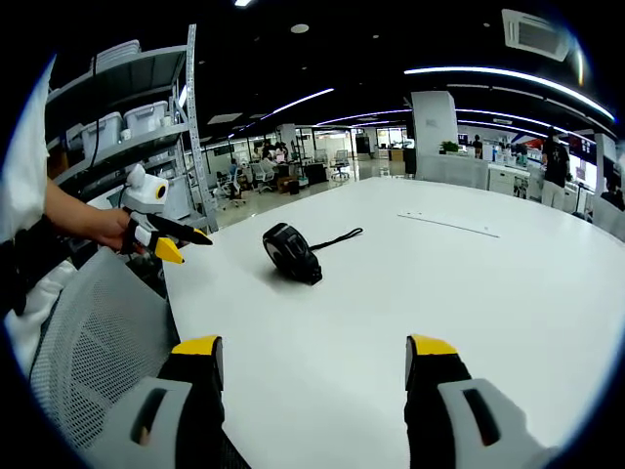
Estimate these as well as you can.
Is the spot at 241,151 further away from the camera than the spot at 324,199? Yes
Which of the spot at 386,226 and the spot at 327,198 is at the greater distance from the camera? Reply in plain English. The spot at 327,198 is further.
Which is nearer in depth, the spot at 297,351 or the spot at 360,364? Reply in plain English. The spot at 360,364 is closer.
